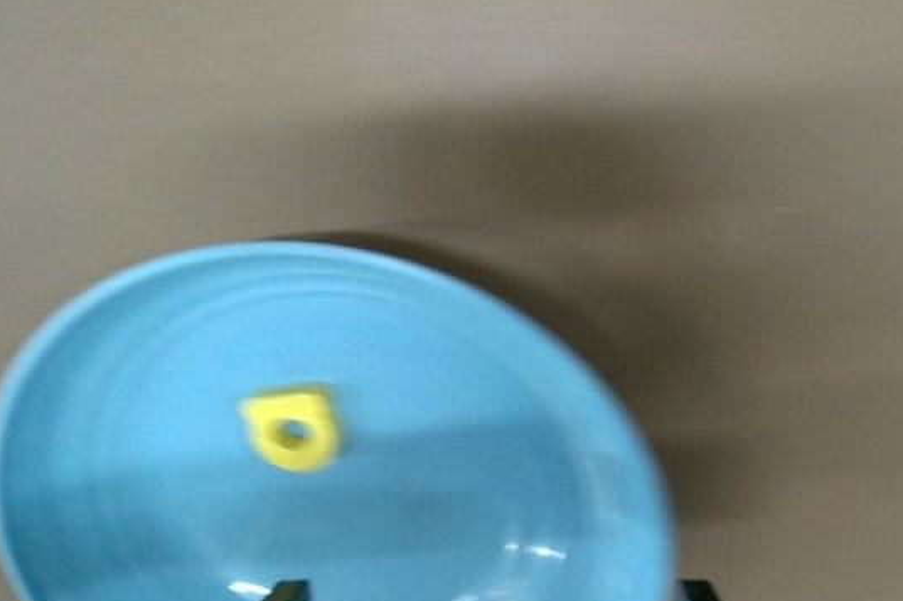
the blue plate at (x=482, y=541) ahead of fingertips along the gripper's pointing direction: 0.048 m
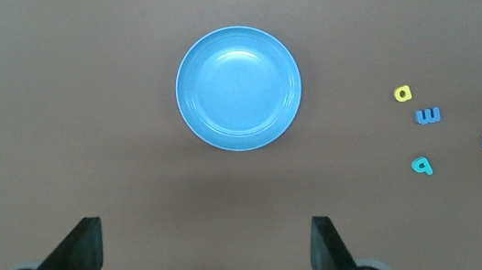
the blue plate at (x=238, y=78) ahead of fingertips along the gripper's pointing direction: 0.419 m
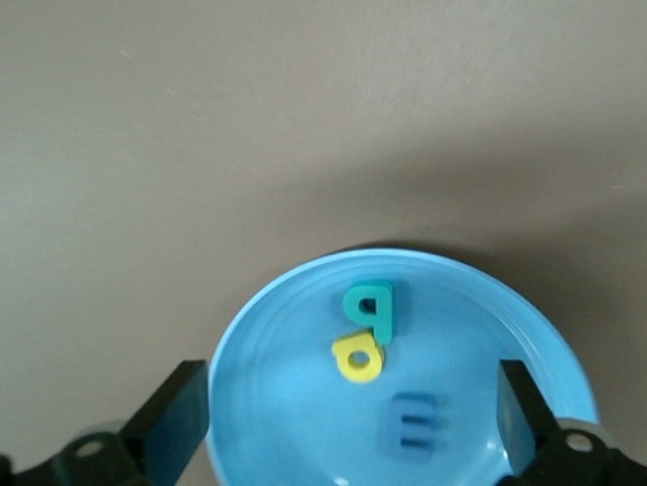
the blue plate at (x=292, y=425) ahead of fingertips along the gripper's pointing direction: 0.100 m
